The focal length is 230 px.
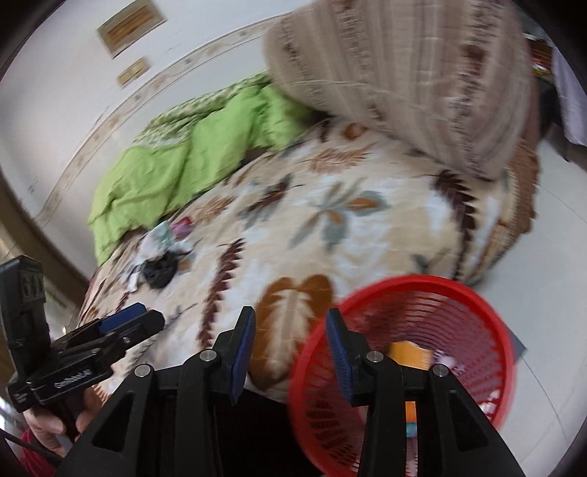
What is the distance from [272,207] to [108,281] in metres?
0.703

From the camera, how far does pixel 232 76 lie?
803 mm

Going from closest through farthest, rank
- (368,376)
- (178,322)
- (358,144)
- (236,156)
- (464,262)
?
(368,376)
(464,262)
(178,322)
(358,144)
(236,156)

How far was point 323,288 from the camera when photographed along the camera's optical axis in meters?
0.261

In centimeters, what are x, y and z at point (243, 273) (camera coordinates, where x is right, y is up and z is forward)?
(-7.0, -3.1, 33.3)

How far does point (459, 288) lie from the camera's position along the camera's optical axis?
0.168 m

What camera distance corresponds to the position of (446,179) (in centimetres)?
27.0

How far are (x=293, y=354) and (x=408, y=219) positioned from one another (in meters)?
0.222

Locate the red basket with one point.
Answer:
(488, 308)

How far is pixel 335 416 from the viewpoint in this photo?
19.2 cm

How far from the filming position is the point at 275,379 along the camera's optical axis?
23.1 centimetres

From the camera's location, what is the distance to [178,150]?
689 millimetres

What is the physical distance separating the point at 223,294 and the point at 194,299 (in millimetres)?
66

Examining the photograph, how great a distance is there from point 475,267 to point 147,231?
38.00 inches

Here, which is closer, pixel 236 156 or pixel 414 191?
pixel 414 191

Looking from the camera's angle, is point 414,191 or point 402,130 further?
point 402,130

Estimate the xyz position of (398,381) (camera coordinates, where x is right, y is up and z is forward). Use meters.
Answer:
(0.037, -0.044, 0.062)

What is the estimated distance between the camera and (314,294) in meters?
0.262
